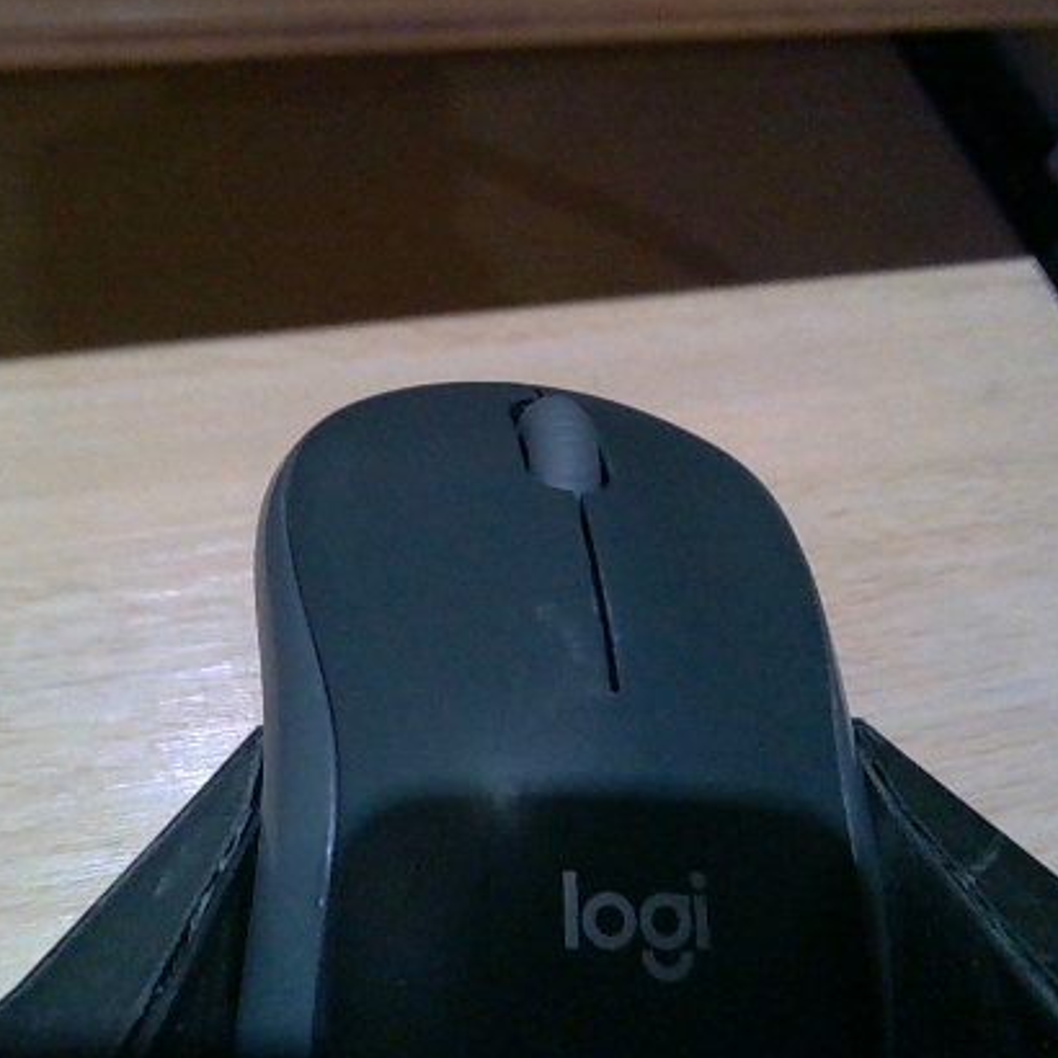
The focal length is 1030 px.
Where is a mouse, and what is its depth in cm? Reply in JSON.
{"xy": [568, 904], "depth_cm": 7.6}
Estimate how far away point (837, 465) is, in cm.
18.2
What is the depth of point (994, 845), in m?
0.08
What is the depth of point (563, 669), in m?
0.09
